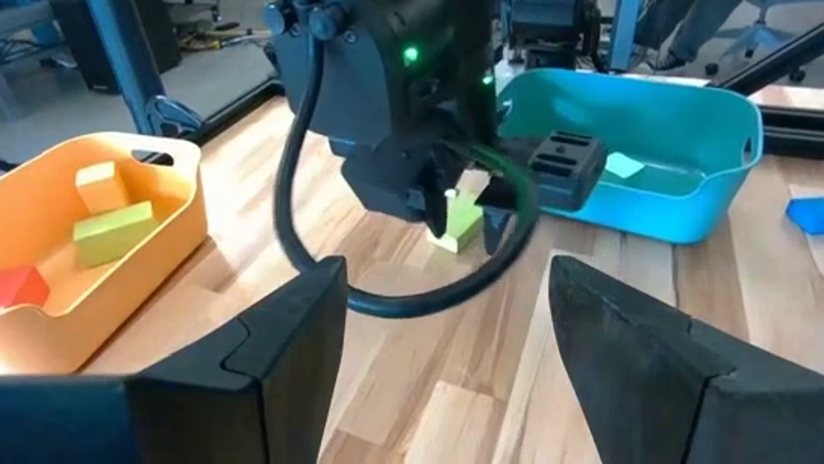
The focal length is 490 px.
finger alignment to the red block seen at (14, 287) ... 29.3 centimeters left, then 12.5 centimeters down
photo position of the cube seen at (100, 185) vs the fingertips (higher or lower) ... higher
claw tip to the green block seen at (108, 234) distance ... 38.5 centimeters
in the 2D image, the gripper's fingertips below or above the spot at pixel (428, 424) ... above
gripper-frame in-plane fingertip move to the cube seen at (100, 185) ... 26.7 centimeters left, then 7.5 centimeters down
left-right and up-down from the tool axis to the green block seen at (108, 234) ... 25.6 centimeters left, then 11.0 centimeters down
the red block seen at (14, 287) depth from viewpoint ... 34.7 centimeters
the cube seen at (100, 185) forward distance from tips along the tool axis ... 28.5 centimeters
